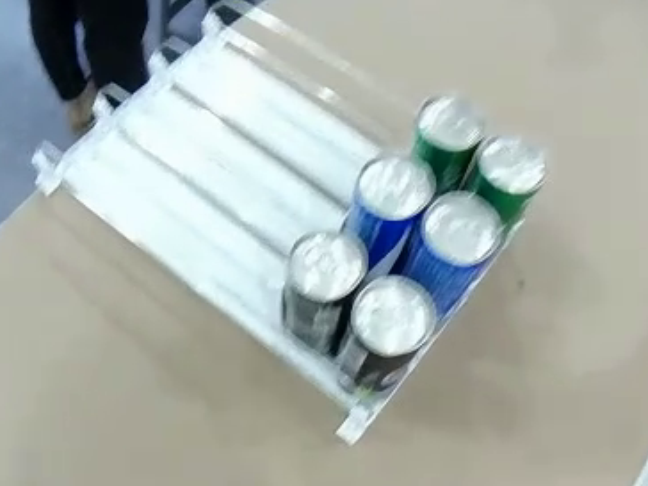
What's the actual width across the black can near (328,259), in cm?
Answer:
Approximately 4.2 cm.
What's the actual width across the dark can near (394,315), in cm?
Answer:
Approximately 4.8 cm.
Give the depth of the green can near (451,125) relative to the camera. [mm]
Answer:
Approximately 442 mm.
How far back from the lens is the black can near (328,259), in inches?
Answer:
Approximately 16.4 in.
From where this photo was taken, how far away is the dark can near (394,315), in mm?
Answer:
Approximately 408 mm.
